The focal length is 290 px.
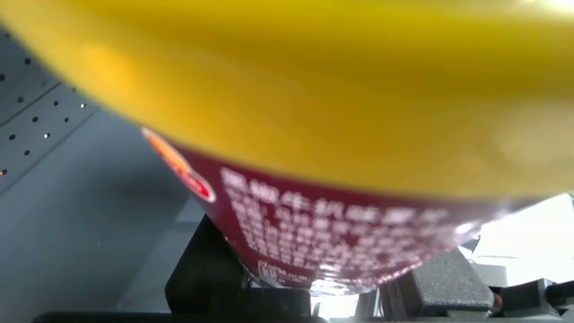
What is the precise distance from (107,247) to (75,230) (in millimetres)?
34

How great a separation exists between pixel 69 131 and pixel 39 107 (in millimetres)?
46

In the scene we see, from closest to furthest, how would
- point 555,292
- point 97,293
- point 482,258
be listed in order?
point 97,293
point 555,292
point 482,258

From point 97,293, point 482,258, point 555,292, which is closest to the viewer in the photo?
point 97,293

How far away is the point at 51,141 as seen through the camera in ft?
1.000

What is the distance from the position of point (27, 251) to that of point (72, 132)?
0.442ft

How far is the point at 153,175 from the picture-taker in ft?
1.039

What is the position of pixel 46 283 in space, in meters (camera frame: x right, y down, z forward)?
(-0.197, 0.096, 0.239)

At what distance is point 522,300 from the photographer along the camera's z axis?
0.335 meters

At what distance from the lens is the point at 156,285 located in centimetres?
25.2

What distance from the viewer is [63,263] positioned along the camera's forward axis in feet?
0.819

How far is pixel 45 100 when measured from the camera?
0.282 metres

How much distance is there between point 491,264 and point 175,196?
1.490 feet

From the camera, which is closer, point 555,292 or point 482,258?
point 555,292

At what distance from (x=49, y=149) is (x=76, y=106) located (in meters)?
0.053

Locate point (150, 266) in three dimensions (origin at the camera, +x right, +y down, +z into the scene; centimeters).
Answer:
(-12.2, 9.0, 26.1)

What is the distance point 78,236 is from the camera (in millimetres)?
265

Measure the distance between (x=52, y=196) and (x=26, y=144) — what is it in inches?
2.18

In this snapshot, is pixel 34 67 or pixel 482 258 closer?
pixel 34 67

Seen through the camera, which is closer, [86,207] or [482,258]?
[86,207]

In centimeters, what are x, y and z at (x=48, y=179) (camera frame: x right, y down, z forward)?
(-23.7, 1.5, 29.1)

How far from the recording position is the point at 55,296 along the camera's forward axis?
0.770ft

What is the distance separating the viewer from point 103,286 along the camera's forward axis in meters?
0.245
